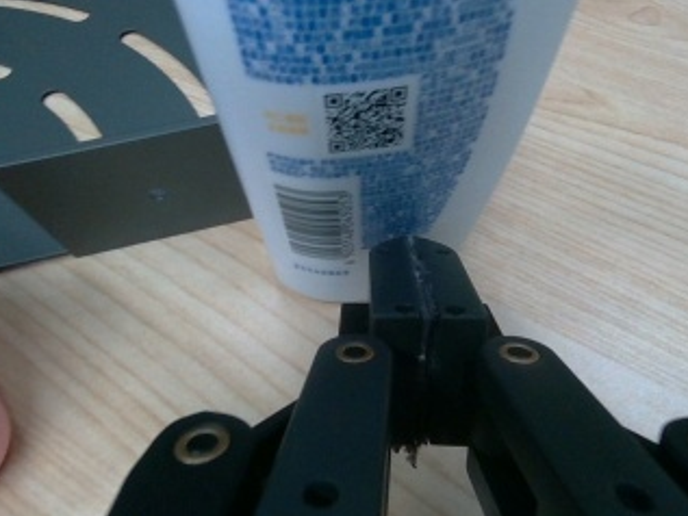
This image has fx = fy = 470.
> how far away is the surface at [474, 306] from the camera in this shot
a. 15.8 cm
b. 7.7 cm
b.
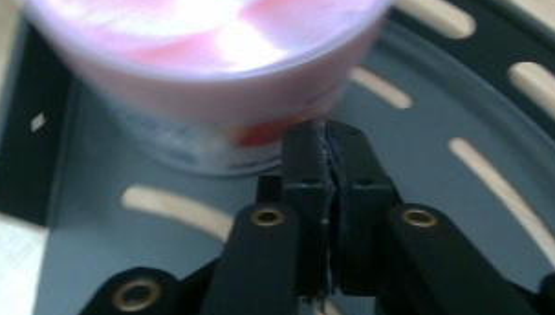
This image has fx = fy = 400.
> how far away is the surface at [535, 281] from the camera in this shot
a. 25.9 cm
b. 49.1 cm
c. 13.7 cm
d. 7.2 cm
c.
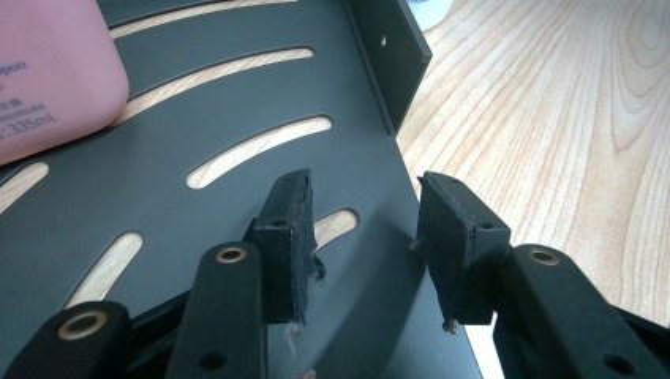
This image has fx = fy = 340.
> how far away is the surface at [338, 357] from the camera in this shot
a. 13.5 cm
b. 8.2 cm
b.
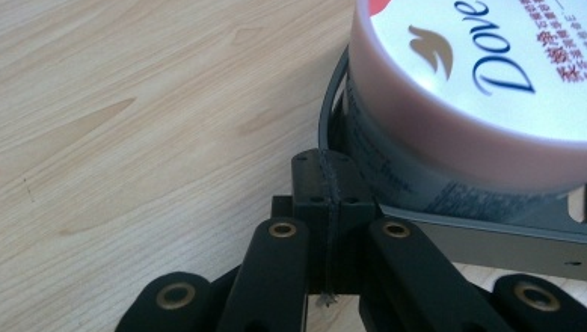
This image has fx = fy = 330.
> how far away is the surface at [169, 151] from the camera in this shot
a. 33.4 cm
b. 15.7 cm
b.
